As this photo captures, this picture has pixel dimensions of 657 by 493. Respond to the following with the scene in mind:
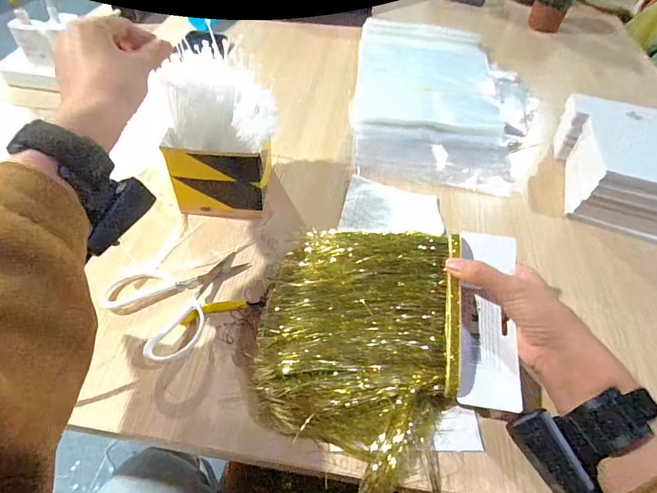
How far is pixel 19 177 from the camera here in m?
0.24

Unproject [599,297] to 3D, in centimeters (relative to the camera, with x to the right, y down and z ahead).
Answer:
(31.5, 5.9, 46.3)

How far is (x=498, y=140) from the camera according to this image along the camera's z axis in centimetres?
62.0

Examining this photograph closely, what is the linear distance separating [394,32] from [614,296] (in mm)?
658

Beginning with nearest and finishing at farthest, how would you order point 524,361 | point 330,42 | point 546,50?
point 524,361
point 330,42
point 546,50

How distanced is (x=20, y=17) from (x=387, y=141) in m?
0.55

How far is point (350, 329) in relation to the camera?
0.35 metres

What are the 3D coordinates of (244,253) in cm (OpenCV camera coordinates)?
(-9.6, 0.8, 45.4)

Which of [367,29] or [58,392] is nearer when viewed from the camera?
[58,392]

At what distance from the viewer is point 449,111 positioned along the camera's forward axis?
67.9 centimetres

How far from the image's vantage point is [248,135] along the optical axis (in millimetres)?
401

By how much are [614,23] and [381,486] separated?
4.084ft

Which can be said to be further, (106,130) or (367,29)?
(367,29)

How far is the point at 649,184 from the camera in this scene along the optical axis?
55.0 centimetres

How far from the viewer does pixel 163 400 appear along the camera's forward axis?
344mm

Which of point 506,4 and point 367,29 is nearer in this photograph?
point 367,29

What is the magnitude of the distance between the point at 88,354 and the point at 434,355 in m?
0.26

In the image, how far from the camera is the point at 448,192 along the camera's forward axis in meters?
0.55

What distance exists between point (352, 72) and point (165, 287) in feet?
1.74

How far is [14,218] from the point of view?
22.6 cm

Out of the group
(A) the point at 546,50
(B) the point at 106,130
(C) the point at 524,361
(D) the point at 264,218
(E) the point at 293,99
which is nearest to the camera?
(B) the point at 106,130

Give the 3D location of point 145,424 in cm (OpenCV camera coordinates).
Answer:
(-15.3, 14.8, 33.2)

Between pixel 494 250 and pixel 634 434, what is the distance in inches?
7.39
